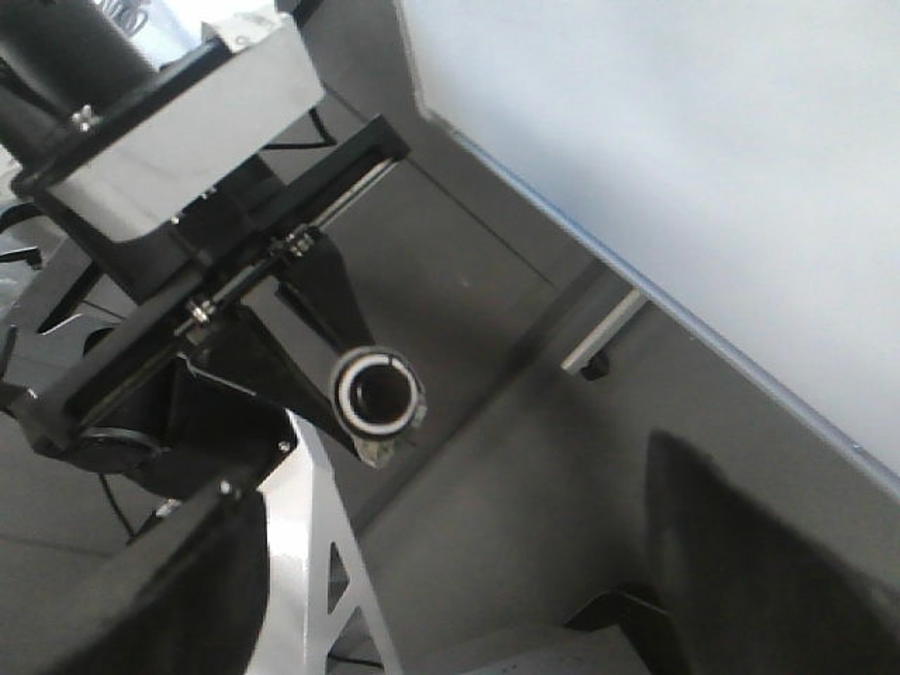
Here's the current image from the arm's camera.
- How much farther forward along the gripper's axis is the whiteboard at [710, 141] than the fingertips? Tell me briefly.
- About 290 mm, forward only.
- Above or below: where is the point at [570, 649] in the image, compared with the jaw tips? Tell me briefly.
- The point at [570, 649] appears below the jaw tips in the image.
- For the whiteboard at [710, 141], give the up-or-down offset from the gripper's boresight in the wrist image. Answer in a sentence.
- Shift 30 mm up to line up.
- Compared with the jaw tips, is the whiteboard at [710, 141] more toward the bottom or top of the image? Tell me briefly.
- The whiteboard at [710, 141] is closer to the top edge than the jaw tips.
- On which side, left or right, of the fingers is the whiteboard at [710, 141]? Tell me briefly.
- Right, that's it.
